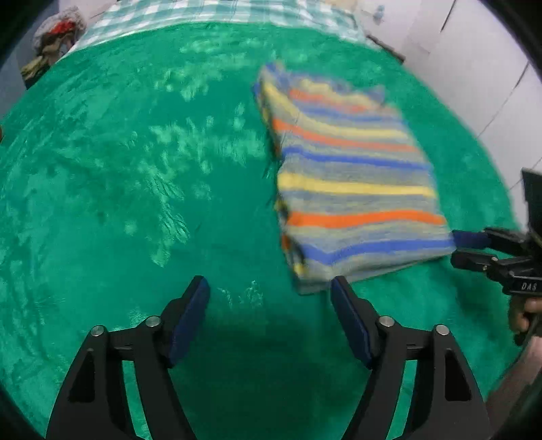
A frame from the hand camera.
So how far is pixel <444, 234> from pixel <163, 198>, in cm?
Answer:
About 26.6 cm apart.
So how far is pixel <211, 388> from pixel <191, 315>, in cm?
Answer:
About 6.0 cm apart.
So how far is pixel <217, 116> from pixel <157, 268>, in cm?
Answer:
About 16.1 cm apart.
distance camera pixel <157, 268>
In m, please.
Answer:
Estimated at 0.122 m.
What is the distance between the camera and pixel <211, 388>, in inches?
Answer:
Estimated at 3.7 in.
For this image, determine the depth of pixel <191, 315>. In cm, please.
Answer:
I'd say 8.3 cm.
